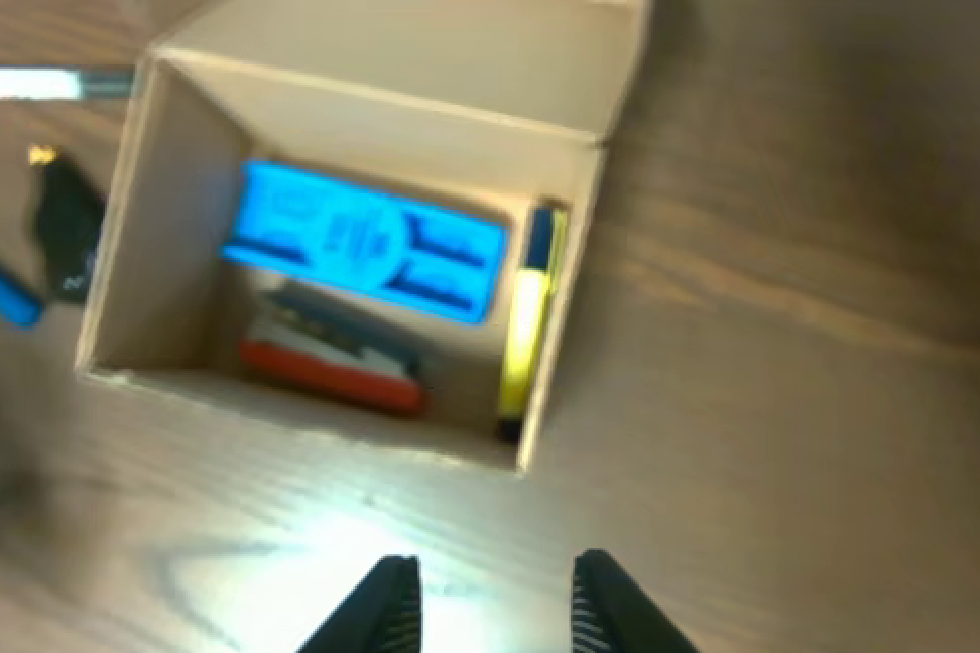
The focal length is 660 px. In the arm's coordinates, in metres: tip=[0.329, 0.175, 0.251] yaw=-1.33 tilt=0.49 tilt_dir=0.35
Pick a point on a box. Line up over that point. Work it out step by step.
Box: at (442, 99)
Spot straight below the gripper: (518, 472)
Offset right in the picture ≈ -0.030 m
Offset up in the picture ≈ 0.150 m
Picture right, in the arm's axes = (cos(yaw), sin(yaw)) = (cos(-1.33), sin(-1.33)) = (0.238, -0.971)
Picture up, in the arm's axes = (-sin(yaw), cos(yaw)) = (0.971, 0.238)
Move = offset right * picture right + offset up * picture up = -0.030 * (0.238, -0.971) + 0.150 * (0.971, 0.238) = (0.139, 0.065) m
Target = tip + move = (0.329, 0.175) + (0.139, 0.065) = (0.468, 0.240) m
Distance to move = sqrt(0.139^2 + 0.065^2) = 0.153 m
Already lined up (within 0.02 m)? 0.153 >= 0.02, so no
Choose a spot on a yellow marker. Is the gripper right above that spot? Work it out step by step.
Yellow marker: at (535, 275)
Spot straight below the gripper: (518, 472)
Offset right in the picture ≈ 0.007 m
Offset up in the picture ≈ 0.091 m
Picture right, in the arm's axes = (cos(yaw), sin(yaw)) = (cos(-1.33), sin(-1.33)) = (0.238, -0.971)
Picture up, in the arm's axes = (-sin(yaw), cos(yaw)) = (0.971, 0.238)
Move = offset right * picture right + offset up * picture up = 0.007 * (0.238, -0.971) + 0.091 * (0.971, 0.238) = (0.090, 0.015) m
Target = tip + move = (0.329, 0.175) + (0.090, 0.015) = (0.419, 0.190) m
Distance to move = sqrt(0.090^2 + 0.015^2) = 0.091 m
Lined up (within 0.02 m)? 0.091 >= 0.02, so no
